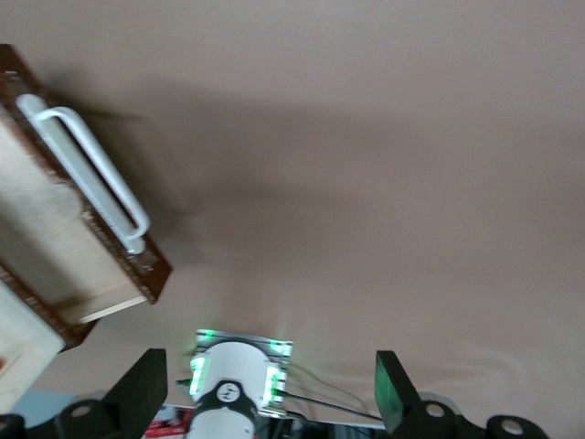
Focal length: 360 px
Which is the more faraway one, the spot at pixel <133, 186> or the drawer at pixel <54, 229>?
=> the spot at pixel <133, 186>
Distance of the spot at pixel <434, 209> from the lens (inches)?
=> 23.3 inches
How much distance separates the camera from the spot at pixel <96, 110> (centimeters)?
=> 52.8 centimeters
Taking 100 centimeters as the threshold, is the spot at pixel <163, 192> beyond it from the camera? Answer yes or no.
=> no
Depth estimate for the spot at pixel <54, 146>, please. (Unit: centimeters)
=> 38.0 centimeters
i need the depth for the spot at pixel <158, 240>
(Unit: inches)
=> 25.4 inches
